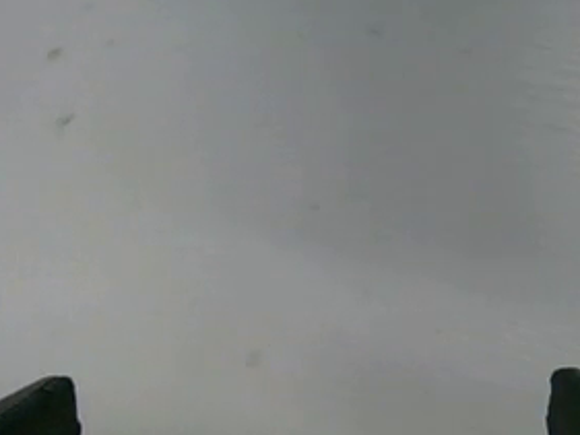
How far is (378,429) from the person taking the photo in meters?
0.280

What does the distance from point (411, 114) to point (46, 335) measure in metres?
0.167

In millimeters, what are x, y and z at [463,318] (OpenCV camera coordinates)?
(59, 34, 271)

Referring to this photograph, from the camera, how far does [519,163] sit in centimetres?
26.7

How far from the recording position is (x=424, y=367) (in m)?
0.275

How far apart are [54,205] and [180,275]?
0.061 metres

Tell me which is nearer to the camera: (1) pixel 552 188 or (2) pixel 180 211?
(1) pixel 552 188

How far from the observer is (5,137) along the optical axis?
337mm

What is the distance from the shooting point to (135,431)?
312 mm

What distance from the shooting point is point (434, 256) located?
27.5 cm

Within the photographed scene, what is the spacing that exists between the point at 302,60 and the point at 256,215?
57mm

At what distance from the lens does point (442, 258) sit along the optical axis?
274 mm

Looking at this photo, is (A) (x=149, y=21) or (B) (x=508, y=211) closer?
(B) (x=508, y=211)

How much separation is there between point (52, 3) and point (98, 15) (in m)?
0.021

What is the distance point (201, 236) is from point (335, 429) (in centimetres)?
8.6

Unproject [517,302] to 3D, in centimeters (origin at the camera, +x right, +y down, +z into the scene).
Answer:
(7.5, 2.8, 26.6)

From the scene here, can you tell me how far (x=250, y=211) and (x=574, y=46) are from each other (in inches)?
4.88

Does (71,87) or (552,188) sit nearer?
(552,188)

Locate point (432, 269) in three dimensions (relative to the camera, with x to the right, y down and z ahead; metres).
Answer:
(0.049, 0.018, 0.275)

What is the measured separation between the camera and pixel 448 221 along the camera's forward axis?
0.274 meters

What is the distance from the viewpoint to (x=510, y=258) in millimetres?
267
